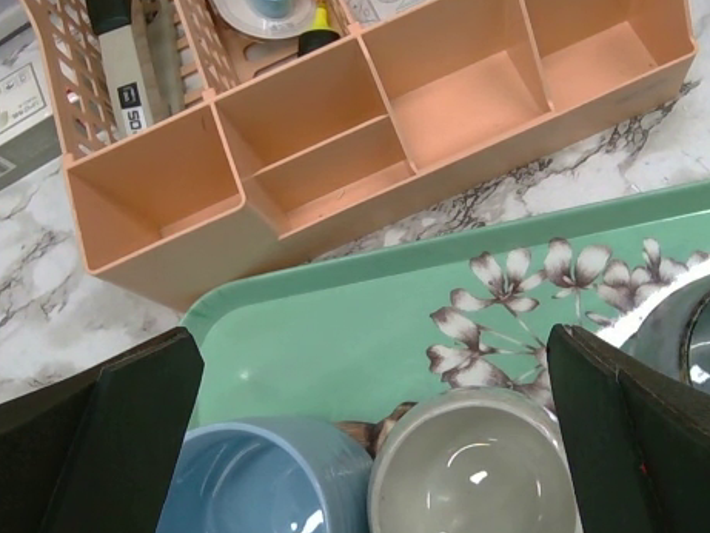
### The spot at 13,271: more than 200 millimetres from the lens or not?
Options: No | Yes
Yes

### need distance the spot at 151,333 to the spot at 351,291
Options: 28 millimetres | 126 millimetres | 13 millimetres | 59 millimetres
126 millimetres

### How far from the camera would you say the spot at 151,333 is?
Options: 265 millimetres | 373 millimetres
373 millimetres

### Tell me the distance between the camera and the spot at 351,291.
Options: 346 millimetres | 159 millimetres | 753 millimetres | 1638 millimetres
346 millimetres

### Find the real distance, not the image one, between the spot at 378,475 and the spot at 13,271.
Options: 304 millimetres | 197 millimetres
304 millimetres

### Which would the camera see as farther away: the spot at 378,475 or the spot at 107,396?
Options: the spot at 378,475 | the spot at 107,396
the spot at 378,475

